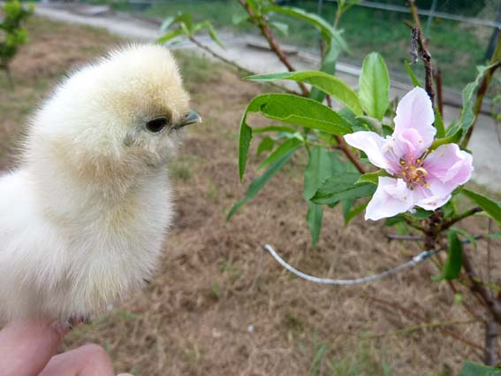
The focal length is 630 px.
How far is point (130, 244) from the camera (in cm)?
27.7
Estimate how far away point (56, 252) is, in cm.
26.3
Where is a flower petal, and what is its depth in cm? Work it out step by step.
Pixel: (416, 116)
Edge pixels: (410, 91), (424, 149)
Apparent size = sqrt((424 - 410)^2 + (149 - 91)^2) = 60 px
Physical size ≈ 1.9 cm
Depth = focal length * physical size / apparent size = 630 * 1.9 / 60 = 19.9 cm
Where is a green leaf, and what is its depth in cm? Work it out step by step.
Pixel: (320, 84)
Edge pixels: (246, 77), (358, 98)
Apparent size = sqrt((358 - 246)^2 + (98 - 77)^2) = 114 px
Physical size ≈ 4.1 cm
Depth = focal length * physical size / apparent size = 630 * 4.1 / 114 = 22.7 cm
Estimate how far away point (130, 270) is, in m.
0.280
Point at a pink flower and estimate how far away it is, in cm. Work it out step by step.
Pixel: (412, 160)
Edge pixels: (412, 208), (415, 88)
Apparent size = sqrt((415 - 412)^2 + (208 - 88)^2) = 120 px
Physical size ≈ 3.8 cm
Depth = focal length * physical size / apparent size = 630 * 3.8 / 120 = 19.9 cm
